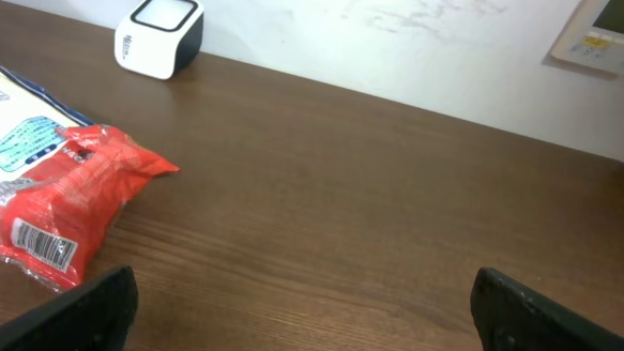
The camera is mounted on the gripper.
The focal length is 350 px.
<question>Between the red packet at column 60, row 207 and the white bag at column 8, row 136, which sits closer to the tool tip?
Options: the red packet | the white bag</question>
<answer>the red packet</answer>
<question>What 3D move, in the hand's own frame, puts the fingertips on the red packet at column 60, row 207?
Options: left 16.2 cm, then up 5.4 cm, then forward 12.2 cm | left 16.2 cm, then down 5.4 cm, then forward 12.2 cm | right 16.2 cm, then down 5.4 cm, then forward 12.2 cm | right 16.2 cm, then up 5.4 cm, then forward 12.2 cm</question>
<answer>left 16.2 cm, then down 5.4 cm, then forward 12.2 cm</answer>
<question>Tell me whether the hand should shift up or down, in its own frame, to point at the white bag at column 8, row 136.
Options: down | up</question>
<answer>down</answer>
